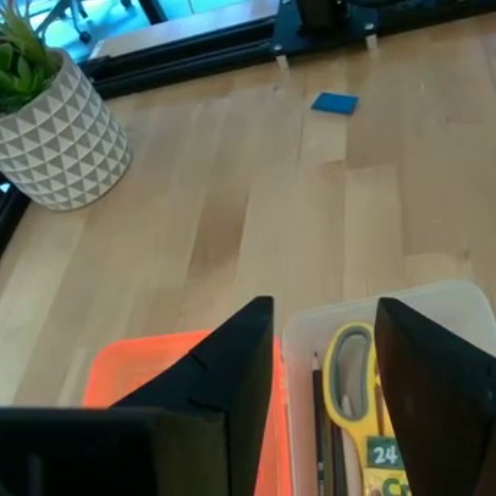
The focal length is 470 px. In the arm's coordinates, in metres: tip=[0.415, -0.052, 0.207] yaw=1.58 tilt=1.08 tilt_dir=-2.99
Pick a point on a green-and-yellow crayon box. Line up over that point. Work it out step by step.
Green-and-yellow crayon box: pixel (384, 466)
Going straight down, the gripper lands: below the image
Gap right in the image ≈ -0.004 m
Gap up in the image ≈ 0.012 m
Image right, in the arm's axes = (cos(yaw), sin(yaw)) = (cos(1.58), sin(1.58)) = (-0.009, 1.000)
Image up, in the arm's axes = (-sin(yaw), cos(yaw)) = (-1.000, -0.009)
Move = gap right × image right + gap up × image up = -0.004 × (-0.009, 1.000) + 0.012 × (-1.000, -0.009) = (-0.012, -0.004) m
Goal = tip + move = (0.415, -0.052) + (-0.012, -0.004) = (0.403, -0.056) m
Length of the move = √((-0.012)² + (-0.004)²) = 0.013 m
Already lined up (within 0.02 m)? 0.013 < 0.02, so yes
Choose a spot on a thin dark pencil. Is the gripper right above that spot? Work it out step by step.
Thin dark pencil: pixel (319, 410)
Going straight down, the gripper lands: below the image
Gap right in the image ≈ -0.043 m
Gap up in the image ≈ 0.056 m
Image right, in the arm's axes = (cos(yaw), sin(yaw)) = (cos(1.58), sin(1.58)) = (-0.009, 1.000)
Image up, in the arm's axes = (-sin(yaw), cos(yaw)) = (-1.000, -0.009)
Move = gap right × image right + gap up × image up = -0.043 × (-0.009, 1.000) + 0.056 × (-1.000, -0.009) = (-0.056, -0.044) m
Goal = tip + move = (0.415, -0.052) + (-0.056, -0.044) = (0.359, -0.096) m
Length of the move = √((-0.056)² + (-0.044)²) = 0.071 m
Lined up (within 0.02 m)? 0.071 ≥ 0.02, so no
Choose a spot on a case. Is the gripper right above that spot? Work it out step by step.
Case: pixel (460, 306)
Going straight down, the gripper lands: below the image
Gap right in the image ≈ 0.057 m
Gap up in the image ≈ 0.109 m
Image right, in the arm's axes = (cos(yaw), sin(yaw)) = (cos(1.58), sin(1.58)) = (-0.009, 1.000)
Image up, in the arm's axes = (-sin(yaw), cos(yaw)) = (-1.000, -0.009)
Move = gap right × image right + gap up × image up = 0.057 × (-0.009, 1.000) + 0.109 × (-1.000, -0.009) = (-0.110, 0.056) m
Goal = tip + move = (0.415, -0.052) + (-0.110, 0.056) = (0.305, 0.004) m
Length of the move = √((-0.110)² + 0.056²) = 0.123 m
Lined up (within 0.02 m)? 0.123 ≥ 0.02, so no
